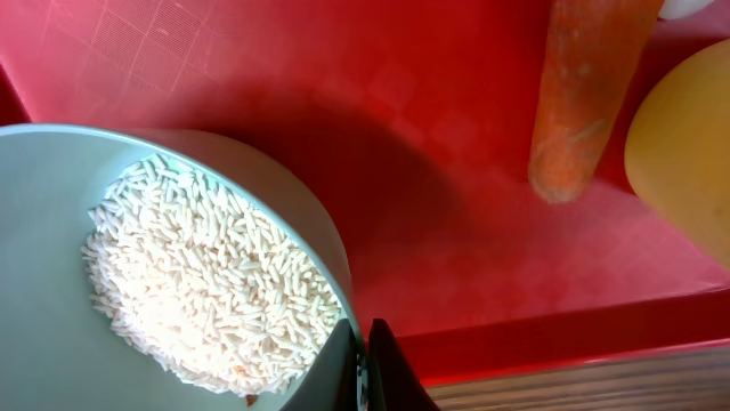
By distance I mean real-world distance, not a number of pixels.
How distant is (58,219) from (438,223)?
0.124 metres

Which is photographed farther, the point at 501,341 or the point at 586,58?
the point at 501,341

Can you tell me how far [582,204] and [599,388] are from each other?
0.343 ft

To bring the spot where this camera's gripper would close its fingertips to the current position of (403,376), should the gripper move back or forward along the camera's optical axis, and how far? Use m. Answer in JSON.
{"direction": "back", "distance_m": 0.031}

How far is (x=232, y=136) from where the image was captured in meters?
0.122

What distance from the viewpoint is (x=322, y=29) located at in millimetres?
109

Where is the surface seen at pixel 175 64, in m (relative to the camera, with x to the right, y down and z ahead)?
(-0.058, -0.044, 0.112)

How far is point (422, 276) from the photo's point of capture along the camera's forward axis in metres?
0.145

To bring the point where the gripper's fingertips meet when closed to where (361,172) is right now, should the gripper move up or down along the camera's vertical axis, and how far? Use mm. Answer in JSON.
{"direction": "up", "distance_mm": 45}

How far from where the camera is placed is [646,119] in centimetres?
11.1

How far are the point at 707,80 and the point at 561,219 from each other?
58 mm

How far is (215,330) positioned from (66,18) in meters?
0.106

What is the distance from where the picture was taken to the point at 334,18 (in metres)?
0.108

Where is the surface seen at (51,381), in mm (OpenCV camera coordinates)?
(-99, 55, 116)

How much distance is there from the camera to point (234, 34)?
0.359ft

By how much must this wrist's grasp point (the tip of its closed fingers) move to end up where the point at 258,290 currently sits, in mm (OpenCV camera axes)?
(-35, -6, 27)

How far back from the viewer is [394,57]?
0.113 meters

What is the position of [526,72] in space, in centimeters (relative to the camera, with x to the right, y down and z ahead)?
(5.0, -4.2, 11.5)

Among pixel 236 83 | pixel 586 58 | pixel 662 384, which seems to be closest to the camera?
pixel 586 58

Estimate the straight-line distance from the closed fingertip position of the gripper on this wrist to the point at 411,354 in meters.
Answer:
0.067

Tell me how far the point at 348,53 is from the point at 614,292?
13.9 cm

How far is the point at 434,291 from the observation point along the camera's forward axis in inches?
5.83

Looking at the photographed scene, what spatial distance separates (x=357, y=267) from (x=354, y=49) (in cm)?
7.8

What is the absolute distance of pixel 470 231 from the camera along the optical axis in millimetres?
137

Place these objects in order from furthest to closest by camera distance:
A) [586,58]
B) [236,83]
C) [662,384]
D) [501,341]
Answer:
1. [662,384]
2. [501,341]
3. [236,83]
4. [586,58]

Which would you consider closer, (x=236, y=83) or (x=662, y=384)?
(x=236, y=83)

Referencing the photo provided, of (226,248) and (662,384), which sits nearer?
(226,248)
